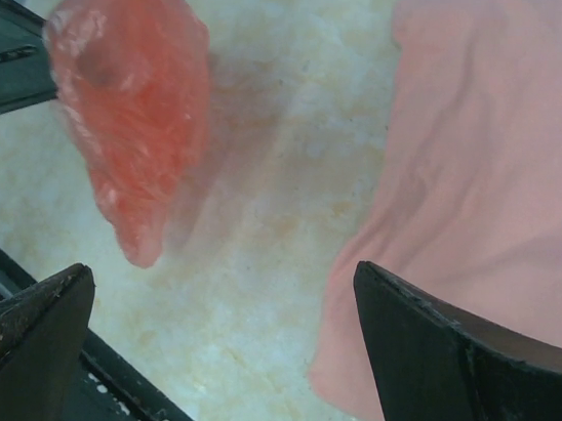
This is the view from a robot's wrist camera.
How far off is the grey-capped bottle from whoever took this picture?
The camera can't see the grey-capped bottle from here.
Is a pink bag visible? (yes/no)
yes
